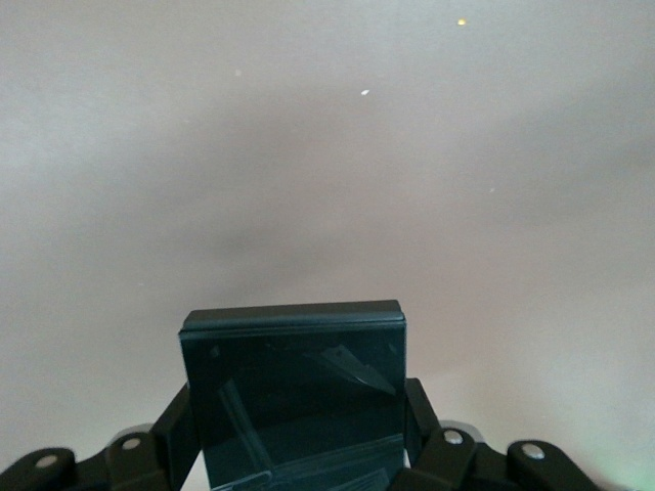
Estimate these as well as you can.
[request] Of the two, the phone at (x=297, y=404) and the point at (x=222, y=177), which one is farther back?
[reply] the point at (x=222, y=177)
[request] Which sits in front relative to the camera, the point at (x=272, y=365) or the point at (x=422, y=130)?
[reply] the point at (x=272, y=365)
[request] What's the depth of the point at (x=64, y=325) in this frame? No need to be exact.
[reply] 16 in
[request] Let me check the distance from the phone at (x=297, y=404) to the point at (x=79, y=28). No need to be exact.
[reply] 12 in
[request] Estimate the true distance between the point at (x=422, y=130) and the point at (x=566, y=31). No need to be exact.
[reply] 5 in
